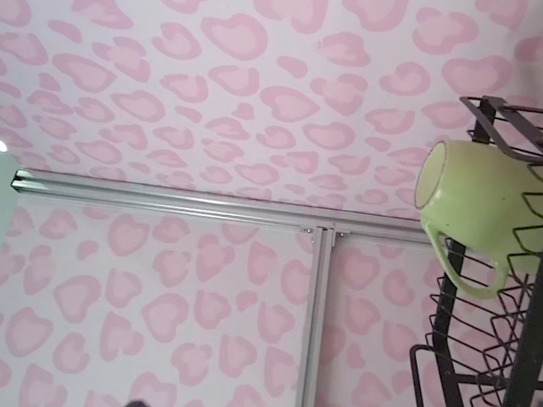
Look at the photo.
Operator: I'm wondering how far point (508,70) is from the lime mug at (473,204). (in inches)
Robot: 8.2 inches
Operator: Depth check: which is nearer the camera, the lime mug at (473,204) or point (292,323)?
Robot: the lime mug at (473,204)
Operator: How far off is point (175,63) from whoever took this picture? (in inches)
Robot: 23.4 inches
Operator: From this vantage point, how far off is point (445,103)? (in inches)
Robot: 21.4 inches
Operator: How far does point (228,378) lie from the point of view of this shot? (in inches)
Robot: 32.1 inches
